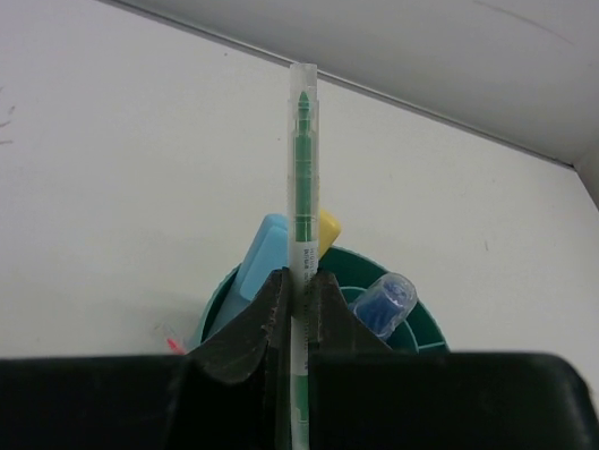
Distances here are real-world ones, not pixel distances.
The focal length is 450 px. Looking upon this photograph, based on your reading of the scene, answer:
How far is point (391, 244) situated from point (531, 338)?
0.556 ft

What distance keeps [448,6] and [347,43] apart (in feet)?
0.455

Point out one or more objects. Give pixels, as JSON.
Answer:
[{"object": "clear green pen", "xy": [302, 160]}]

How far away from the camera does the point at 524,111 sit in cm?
68.9

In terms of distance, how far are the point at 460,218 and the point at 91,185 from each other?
37.7 cm

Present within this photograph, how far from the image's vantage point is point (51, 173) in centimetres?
33.8

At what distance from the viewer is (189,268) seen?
333mm

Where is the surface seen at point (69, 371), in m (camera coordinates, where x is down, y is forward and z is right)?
(0.011, 0.034, -0.017)

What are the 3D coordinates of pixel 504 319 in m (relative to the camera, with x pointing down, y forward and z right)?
(0.093, 0.427, 0.203)

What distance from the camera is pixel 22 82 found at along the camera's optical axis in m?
0.380

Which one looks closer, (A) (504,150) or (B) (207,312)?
(B) (207,312)

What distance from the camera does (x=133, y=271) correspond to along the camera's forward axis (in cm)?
31.6

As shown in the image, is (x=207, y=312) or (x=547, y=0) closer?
(x=207, y=312)

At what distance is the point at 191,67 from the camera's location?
18.83 inches

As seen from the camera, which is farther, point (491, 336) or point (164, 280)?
point (491, 336)

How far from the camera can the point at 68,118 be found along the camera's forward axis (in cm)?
37.5

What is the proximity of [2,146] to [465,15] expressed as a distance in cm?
54.3

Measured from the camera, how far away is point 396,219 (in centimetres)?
45.7
